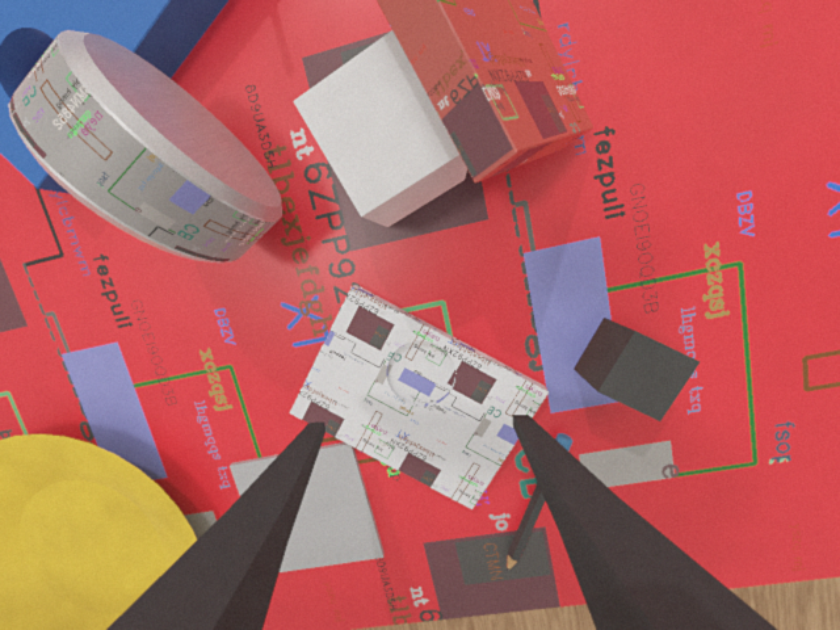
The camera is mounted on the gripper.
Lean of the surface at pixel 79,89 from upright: 84°
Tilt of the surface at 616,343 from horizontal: 90°
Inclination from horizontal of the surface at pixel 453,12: 51°
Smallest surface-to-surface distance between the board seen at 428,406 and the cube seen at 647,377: 0.7 inches
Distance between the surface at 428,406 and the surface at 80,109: 6.8 inches
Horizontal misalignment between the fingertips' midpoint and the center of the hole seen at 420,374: 0.4 inches
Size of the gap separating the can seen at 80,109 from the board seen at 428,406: 1.8 inches
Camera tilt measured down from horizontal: 79°
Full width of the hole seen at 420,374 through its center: 1.5 inches
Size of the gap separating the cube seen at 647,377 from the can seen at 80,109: 6.4 inches
